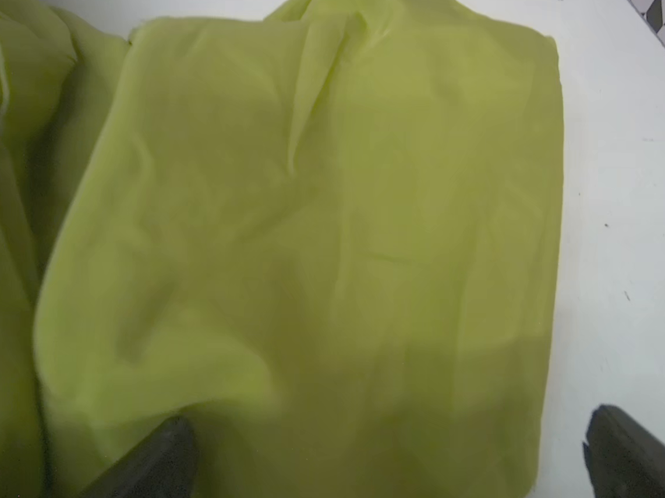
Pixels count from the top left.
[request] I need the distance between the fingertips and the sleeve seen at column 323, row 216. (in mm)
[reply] 74
